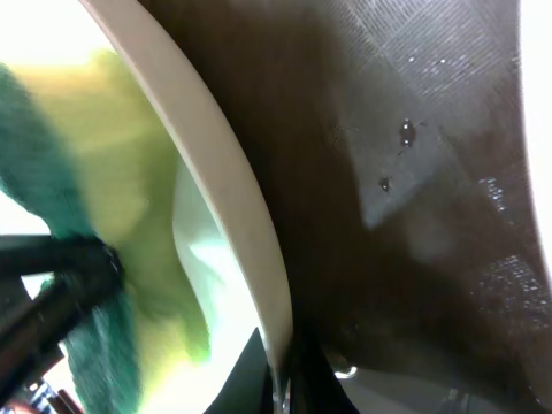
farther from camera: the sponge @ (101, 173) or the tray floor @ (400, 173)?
the sponge
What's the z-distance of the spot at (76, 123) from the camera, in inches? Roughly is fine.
4in
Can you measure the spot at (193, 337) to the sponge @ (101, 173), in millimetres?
58mm
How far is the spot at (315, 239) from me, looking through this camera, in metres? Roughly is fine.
0.08m
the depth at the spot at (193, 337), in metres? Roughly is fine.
0.12m
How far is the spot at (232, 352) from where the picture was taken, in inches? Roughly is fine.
4in
